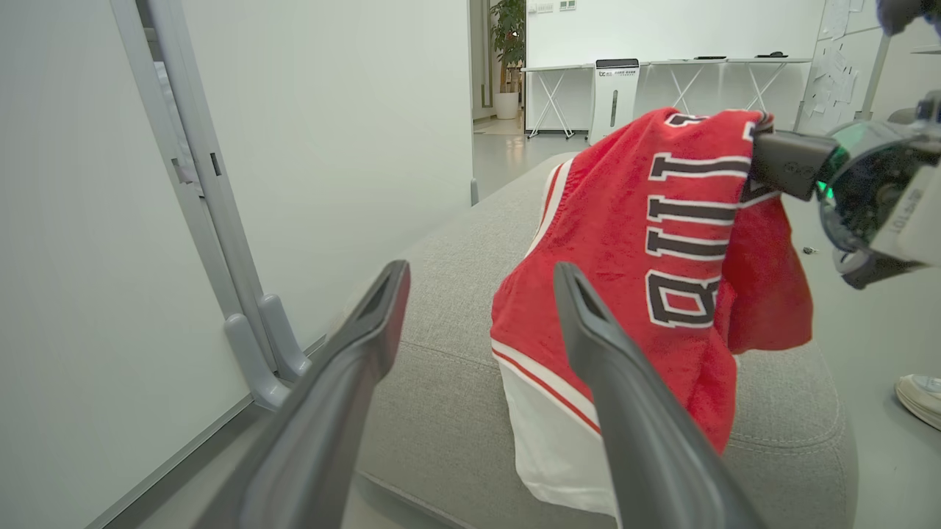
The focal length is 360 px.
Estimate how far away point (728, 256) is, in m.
0.170
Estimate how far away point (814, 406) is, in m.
0.267
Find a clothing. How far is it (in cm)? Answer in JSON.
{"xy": [671, 230], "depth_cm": 16.0}
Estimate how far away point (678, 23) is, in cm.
284.4
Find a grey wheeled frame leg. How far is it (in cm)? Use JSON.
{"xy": [269, 391], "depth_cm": 63.7}
